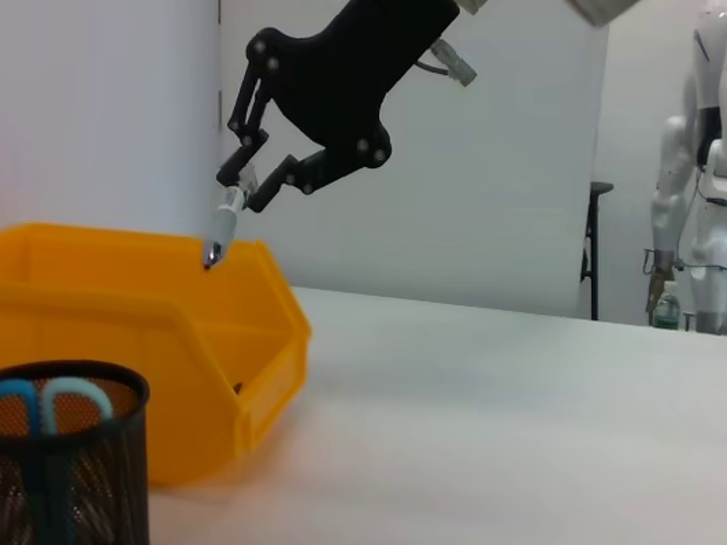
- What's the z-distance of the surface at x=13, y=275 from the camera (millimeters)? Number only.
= 588
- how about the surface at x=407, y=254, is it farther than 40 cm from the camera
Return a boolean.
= true
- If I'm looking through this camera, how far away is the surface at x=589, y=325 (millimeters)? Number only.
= 808
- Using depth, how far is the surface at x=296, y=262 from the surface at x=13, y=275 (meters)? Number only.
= 0.378
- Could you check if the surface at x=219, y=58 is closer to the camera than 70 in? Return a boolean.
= true
